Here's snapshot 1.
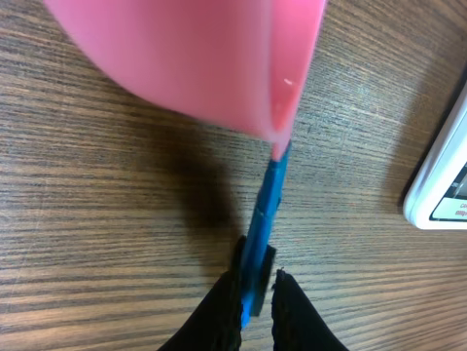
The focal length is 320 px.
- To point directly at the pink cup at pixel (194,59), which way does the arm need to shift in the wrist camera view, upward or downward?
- up
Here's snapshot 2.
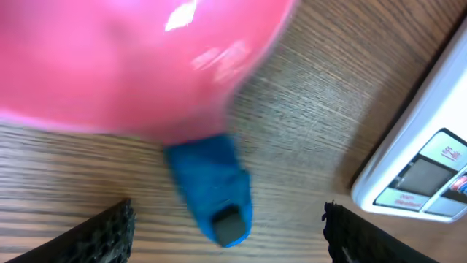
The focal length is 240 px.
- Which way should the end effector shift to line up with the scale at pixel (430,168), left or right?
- right
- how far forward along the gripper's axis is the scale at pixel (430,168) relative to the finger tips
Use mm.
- 45 millimetres
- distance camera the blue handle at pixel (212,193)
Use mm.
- 95 millimetres
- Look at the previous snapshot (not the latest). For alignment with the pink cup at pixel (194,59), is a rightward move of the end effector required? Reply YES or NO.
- NO
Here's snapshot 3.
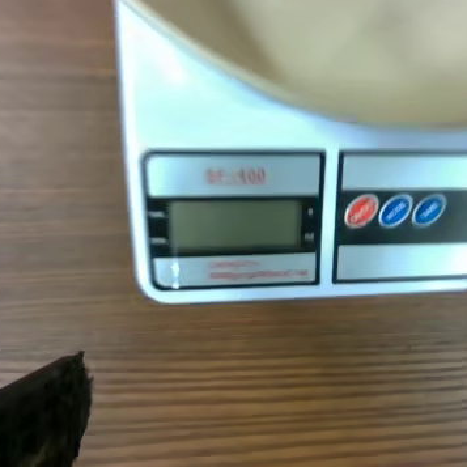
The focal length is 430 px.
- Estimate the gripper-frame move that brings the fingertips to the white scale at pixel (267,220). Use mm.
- left: 10 millimetres / up: 3 millimetres / forward: 81 millimetres
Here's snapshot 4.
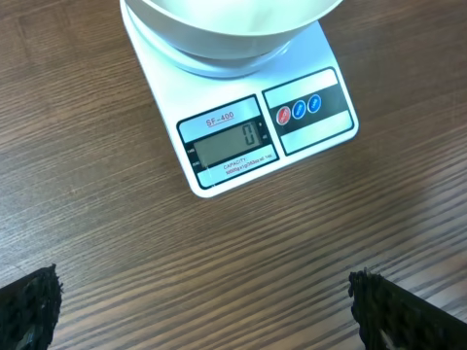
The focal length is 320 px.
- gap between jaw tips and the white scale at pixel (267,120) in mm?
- 177 millimetres
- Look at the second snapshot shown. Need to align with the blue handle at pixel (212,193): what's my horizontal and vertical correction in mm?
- left: 8 millimetres / up: 9 millimetres
